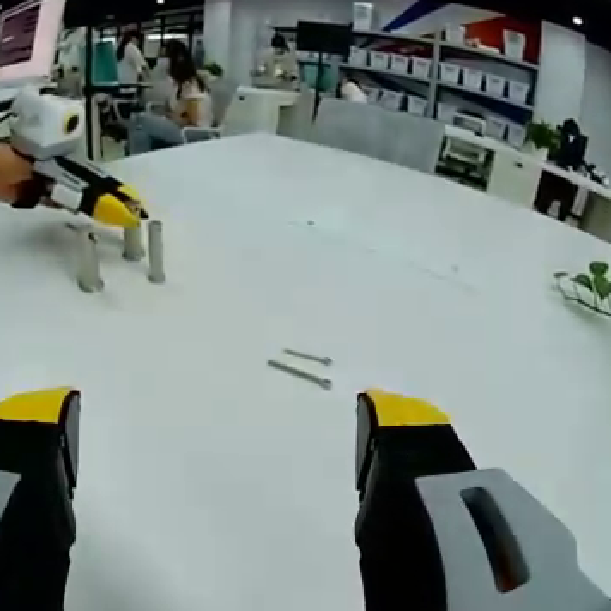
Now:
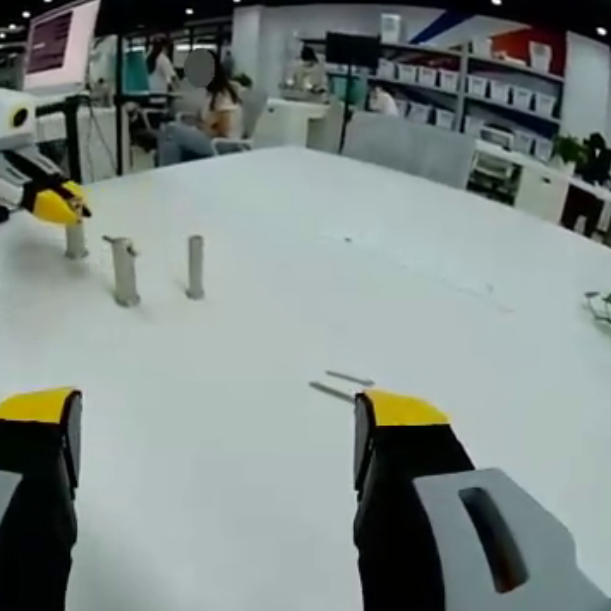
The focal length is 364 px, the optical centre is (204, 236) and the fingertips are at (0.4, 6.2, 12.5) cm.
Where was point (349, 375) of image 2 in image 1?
[308, 353]
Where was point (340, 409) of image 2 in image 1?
[302, 388]
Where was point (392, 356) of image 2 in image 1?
[361, 340]
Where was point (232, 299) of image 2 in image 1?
[196, 283]
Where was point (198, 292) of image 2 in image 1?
[159, 276]
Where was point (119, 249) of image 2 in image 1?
[81, 236]
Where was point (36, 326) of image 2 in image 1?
[6, 316]
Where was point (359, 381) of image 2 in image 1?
[318, 360]
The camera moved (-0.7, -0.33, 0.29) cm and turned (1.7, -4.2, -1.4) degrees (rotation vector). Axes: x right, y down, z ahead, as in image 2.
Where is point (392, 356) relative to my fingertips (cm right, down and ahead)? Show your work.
Match in image 1: (361, 340)
Lens distortion: too large to triangulate
Depth ≈ 27.4 cm
Right of the camera ≈ 16.3 cm
Down from the camera ≈ 10.3 cm
From the fingertips = (right, down, depth) - fingertips = (16.3, 10.3, 27.4) - (0.4, 6.2, 12.5) = (15.9, 4.1, 14.9) cm
Between the fingers? no
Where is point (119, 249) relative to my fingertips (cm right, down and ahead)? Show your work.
Match in image 1: (81, 236)
Lens distortion: small
Corrected for the turn = (81, 236) rotated by (-1.7, 4.2, 1.4) degrees = (110, 244)
Disparity in x = 110 - 119 = -9 px, too small to triangulate
Depth ≈ 31.7 cm
Right of the camera ≈ -7.6 cm
Down from the camera ≈ 1.1 cm
From the fingertips = (right, down, depth) - fingertips = (-7.6, 1.1, 31.7) - (0.4, 6.2, 12.5) = (-8.0, -5.1, 19.2) cm
Between the fingers? no
